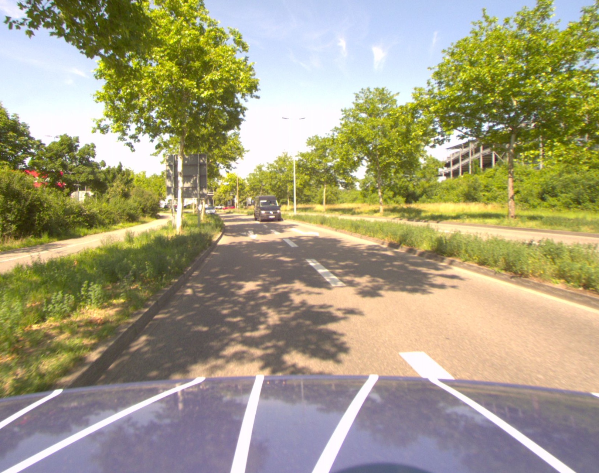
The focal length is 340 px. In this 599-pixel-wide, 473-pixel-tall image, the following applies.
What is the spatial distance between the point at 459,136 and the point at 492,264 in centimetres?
1544

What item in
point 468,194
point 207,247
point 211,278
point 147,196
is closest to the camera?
point 211,278

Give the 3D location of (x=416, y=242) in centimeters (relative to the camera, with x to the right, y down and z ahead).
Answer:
(335, 14, 1038)

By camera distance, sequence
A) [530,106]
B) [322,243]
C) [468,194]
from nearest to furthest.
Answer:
1. [322,243]
2. [530,106]
3. [468,194]

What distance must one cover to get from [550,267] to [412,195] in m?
69.6

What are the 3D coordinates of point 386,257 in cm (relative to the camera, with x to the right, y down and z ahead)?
(251, 59, 1039)

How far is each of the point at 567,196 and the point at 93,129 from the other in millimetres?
39745

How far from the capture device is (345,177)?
158 feet

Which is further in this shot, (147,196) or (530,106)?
(147,196)

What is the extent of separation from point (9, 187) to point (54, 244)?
10.5 ft

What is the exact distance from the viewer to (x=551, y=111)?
18.2 meters

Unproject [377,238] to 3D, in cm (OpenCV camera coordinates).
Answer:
(289, 3, 1327)

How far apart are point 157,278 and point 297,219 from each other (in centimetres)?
2395

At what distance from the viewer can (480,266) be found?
7.60 metres

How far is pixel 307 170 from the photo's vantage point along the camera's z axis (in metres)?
50.1

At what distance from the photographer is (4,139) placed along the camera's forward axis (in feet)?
71.6

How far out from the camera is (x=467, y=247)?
8.34m

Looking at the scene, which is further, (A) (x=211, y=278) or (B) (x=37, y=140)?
(B) (x=37, y=140)

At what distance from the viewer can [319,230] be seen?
19906 millimetres

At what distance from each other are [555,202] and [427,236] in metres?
29.9

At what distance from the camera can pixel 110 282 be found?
241 inches

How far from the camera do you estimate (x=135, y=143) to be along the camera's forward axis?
17.4 metres

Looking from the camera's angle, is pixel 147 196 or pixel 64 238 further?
pixel 147 196
